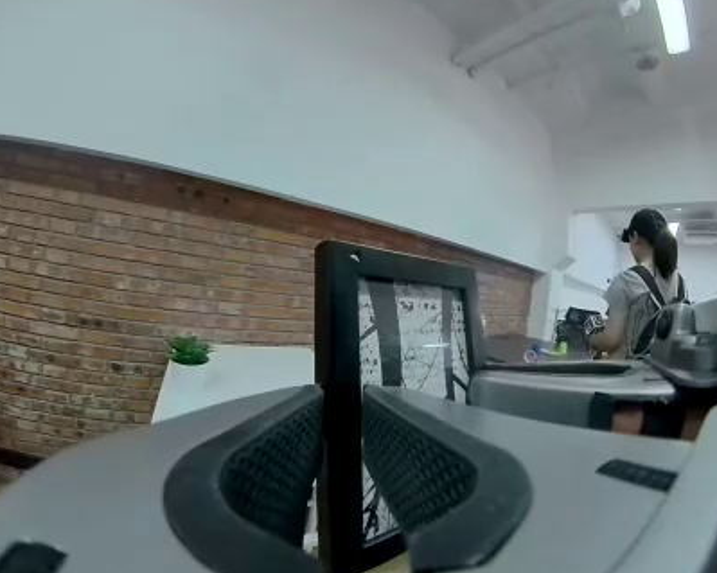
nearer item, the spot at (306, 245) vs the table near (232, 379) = The table near (232, 379).
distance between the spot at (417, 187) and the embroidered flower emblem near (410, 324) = No embroidered flower emblem in view.
